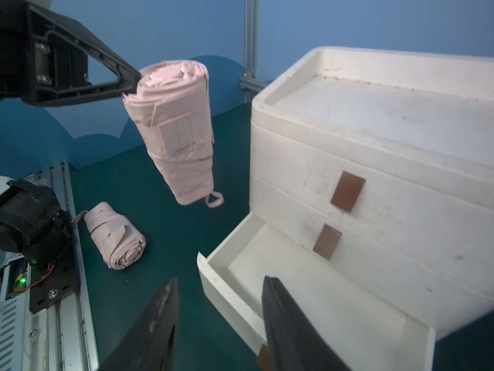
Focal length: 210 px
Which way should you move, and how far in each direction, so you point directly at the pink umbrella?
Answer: Left 38 mm, then up 37 mm
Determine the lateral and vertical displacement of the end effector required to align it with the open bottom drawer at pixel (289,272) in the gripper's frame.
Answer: Right 122 mm, then down 205 mm
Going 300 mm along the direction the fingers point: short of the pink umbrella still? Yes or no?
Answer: No
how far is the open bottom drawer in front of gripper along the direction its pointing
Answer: 184 mm
